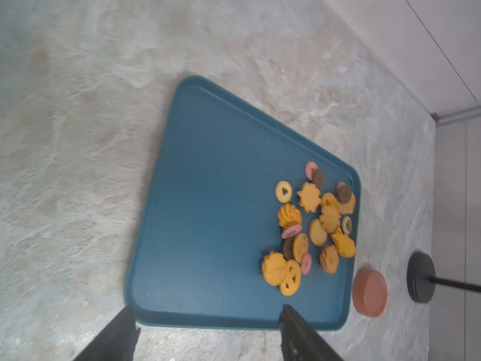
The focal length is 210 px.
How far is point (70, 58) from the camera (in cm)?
19.3
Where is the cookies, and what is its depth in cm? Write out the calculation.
Location: (313, 224)
Edges: (310, 223), (323, 244)
Apparent span = √((323 − 310)² + (244 − 223)²) = 25 px
Actual span ≈ 4.1 cm
Depth = focal length × actual span / apparent span = 210 × 4.1 / 25 = 34.4 cm
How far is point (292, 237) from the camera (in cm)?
30.2
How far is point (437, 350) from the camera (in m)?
0.523
